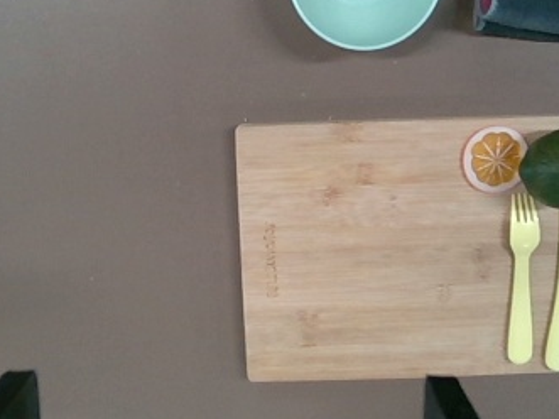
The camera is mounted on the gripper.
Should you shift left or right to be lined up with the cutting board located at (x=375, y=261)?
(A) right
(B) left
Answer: (A)
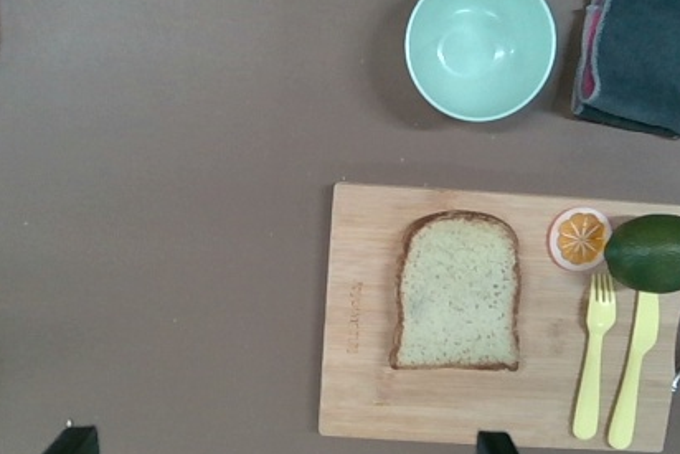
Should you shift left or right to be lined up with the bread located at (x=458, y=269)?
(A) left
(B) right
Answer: (B)
